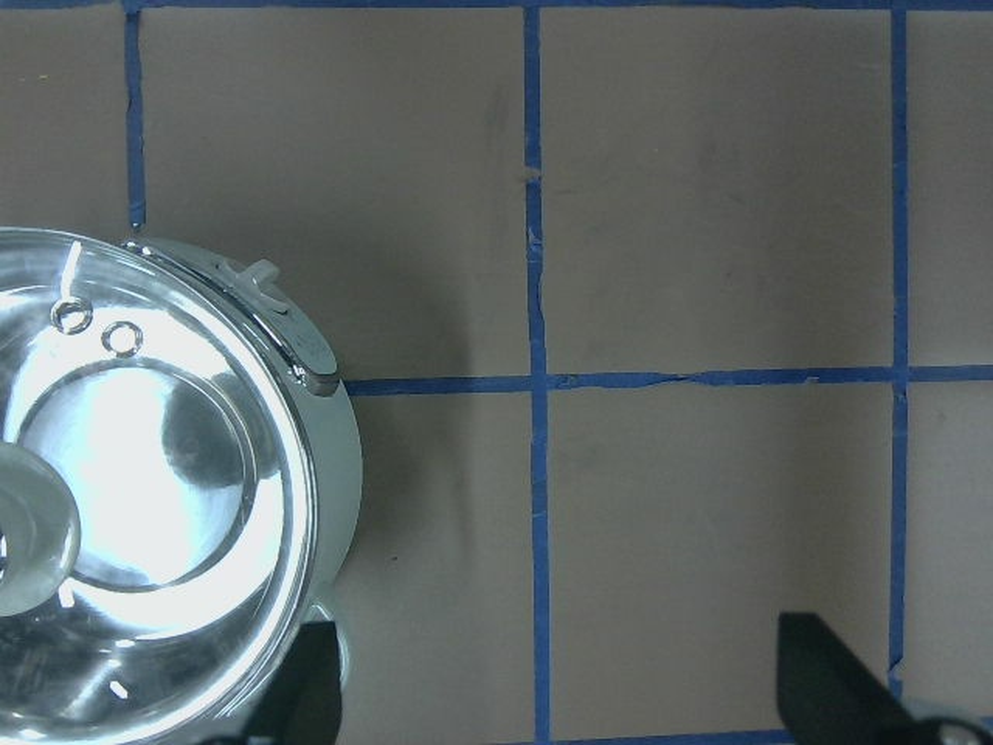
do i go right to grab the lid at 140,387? no
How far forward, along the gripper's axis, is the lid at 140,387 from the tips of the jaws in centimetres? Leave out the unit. 24.5
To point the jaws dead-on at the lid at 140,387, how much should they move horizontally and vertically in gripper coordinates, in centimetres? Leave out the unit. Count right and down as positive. (-21.4, -2.8)
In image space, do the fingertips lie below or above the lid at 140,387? below
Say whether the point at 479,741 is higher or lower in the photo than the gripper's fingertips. lower
